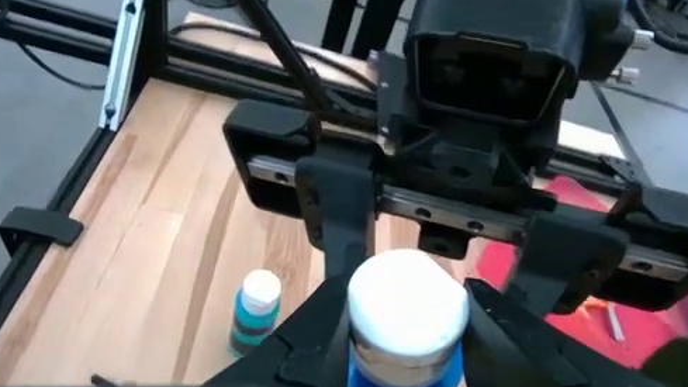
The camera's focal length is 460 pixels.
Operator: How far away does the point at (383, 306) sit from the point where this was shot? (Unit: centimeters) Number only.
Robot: 9.8
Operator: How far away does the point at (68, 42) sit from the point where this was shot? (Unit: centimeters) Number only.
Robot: 59.5
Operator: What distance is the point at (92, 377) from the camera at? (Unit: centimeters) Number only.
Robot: 34.8
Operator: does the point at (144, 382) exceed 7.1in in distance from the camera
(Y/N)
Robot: Y.
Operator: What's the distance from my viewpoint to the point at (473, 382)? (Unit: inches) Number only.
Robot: 3.4
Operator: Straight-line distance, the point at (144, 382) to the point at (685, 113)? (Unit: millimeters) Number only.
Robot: 3921
